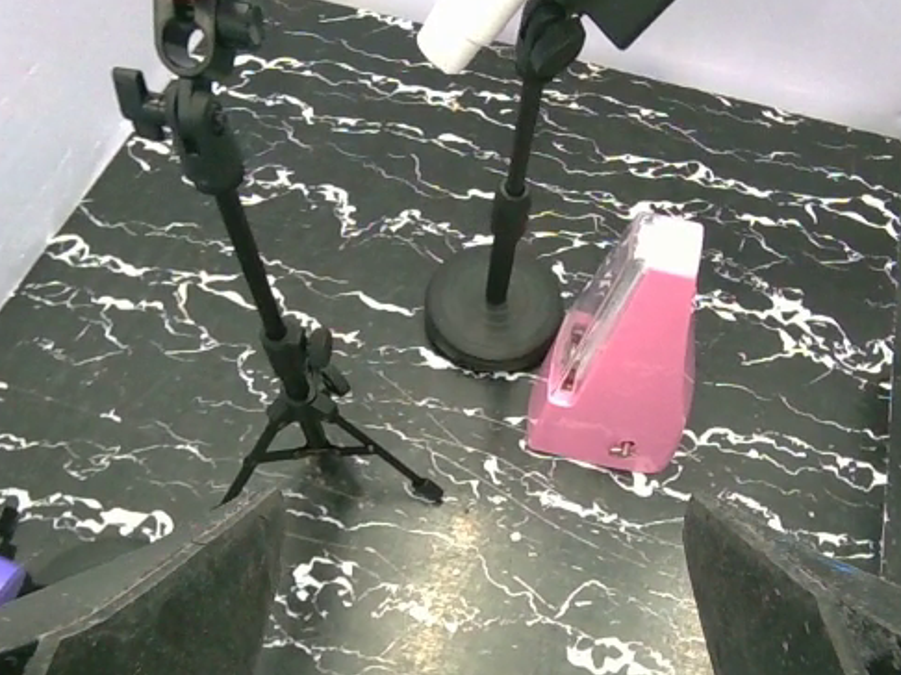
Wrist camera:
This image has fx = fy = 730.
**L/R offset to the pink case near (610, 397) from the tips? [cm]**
Right by 7.8cm

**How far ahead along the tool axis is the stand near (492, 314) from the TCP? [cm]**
34.8cm

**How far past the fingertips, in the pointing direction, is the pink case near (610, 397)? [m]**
0.233m

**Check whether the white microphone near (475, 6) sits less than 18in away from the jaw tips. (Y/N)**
Y

